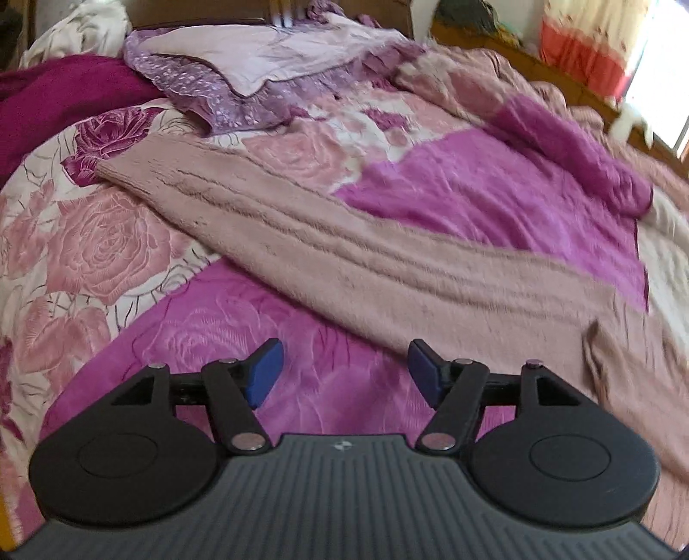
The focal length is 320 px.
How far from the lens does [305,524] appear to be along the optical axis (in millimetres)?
38

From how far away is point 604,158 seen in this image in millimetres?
484

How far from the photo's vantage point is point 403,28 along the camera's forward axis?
51.40 inches

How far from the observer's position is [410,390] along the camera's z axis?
16.2 centimetres

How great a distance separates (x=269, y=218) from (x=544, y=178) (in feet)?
1.63

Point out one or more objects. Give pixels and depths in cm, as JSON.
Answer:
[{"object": "purple patterned pillowcase", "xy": [241, 73], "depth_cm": 31.5}]

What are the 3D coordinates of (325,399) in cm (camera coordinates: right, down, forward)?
(-0.9, 6.2, 14.7)

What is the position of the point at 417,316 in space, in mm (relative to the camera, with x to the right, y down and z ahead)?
(43, 27, 186)

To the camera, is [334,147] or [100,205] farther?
[334,147]

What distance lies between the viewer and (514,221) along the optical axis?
0.959 ft

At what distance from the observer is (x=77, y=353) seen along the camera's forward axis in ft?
0.40

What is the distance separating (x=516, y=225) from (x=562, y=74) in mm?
2142

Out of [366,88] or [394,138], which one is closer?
[394,138]

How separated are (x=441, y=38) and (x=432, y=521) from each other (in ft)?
8.23

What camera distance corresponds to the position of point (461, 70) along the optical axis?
534 millimetres

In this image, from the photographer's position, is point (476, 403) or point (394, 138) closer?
point (476, 403)

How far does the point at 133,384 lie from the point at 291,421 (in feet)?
0.26

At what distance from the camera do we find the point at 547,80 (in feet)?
5.07
